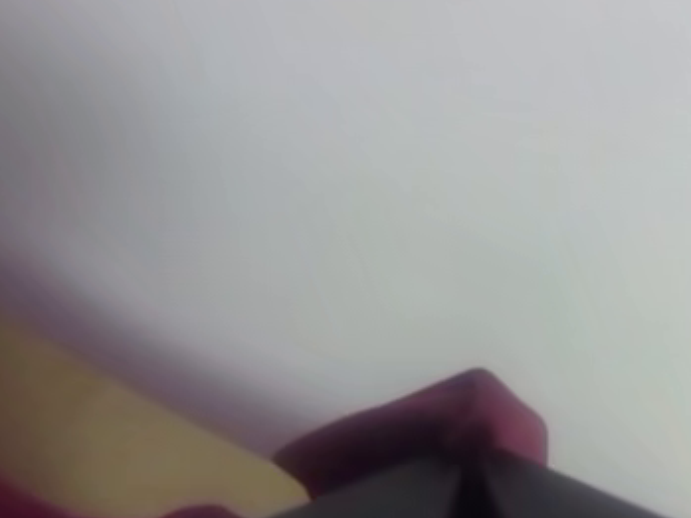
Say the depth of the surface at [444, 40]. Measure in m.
0.375 m

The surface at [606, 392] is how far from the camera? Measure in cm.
44.0 cm

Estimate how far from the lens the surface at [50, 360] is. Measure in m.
0.444 m

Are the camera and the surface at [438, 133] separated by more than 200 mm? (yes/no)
Yes

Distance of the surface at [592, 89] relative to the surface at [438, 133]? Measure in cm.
9.6 cm

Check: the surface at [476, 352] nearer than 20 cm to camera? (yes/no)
No

